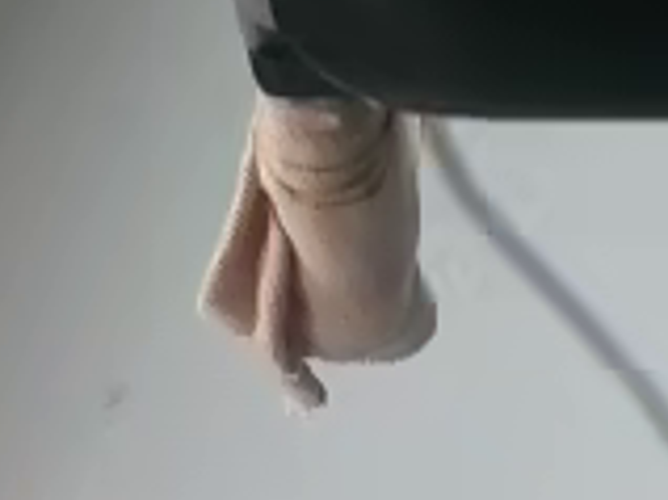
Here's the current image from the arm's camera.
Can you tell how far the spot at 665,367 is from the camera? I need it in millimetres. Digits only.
1092
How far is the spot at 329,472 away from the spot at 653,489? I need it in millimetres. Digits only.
317
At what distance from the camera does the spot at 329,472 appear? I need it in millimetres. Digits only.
1216
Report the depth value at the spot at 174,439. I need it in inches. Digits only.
52.2
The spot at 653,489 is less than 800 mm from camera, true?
No.
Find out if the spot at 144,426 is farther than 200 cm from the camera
No.
